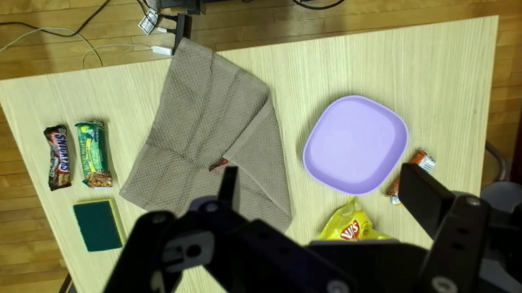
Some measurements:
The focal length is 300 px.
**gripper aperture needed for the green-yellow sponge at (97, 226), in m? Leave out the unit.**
0.074

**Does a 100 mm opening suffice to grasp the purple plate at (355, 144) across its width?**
no

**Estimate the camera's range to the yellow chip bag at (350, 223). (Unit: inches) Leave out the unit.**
23.5

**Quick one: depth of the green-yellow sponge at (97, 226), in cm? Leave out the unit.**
60.3

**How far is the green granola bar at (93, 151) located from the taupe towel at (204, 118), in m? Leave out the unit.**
0.210

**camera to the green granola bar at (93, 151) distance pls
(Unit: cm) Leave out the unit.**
54.5

